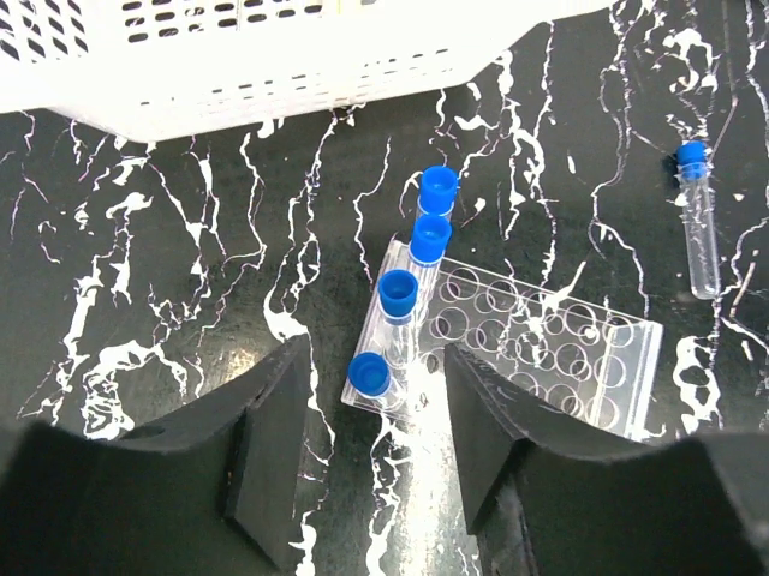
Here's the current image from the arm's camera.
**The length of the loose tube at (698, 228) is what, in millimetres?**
around 89 mm

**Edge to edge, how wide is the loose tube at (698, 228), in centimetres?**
About 1.6 cm across.

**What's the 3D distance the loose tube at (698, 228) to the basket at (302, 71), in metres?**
I'd say 0.237 m.

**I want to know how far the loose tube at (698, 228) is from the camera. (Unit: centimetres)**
Around 26.3 cm.

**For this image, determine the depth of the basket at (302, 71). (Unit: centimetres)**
Close to 14.6 cm.

